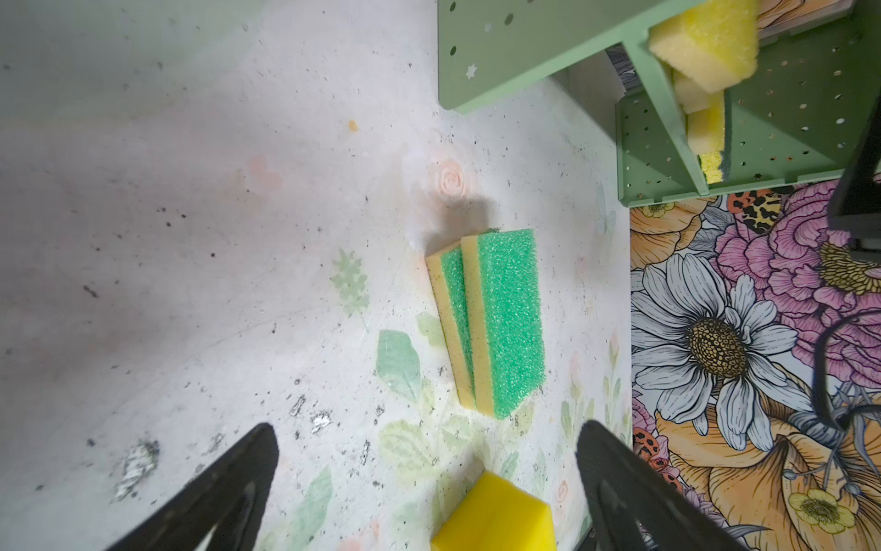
Query: In the eye-in-hand camera, how far vertically is the thick yellow sponge block located at 500,519 from the gripper's approach line, in centimeters? A rough figure will do. Digits only. Positive means down.
Result: 16
Query: Compute the distance along the gripper's forward axis from the finger tips to the dark-green-topped sponge located at 500,267. Answer in centimeters. A rough figure will do. Digits only.
Result: 12
Query: how far till the fingertips are even with the thick yellow sponge block located at 500,519
Answer in centimeters. A rough figure will do. Digits only.
Result: 6
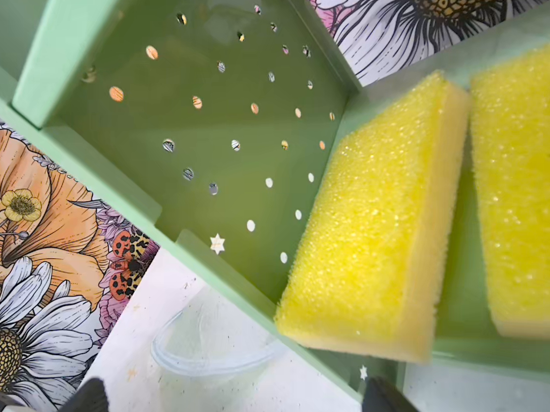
Query: Compute the distance along the gripper's forward axis from the finger tips to the thick yellow sponge block located at 367,272. Answer in centimeters. A rough figure will do. Digits only.
Result: 4
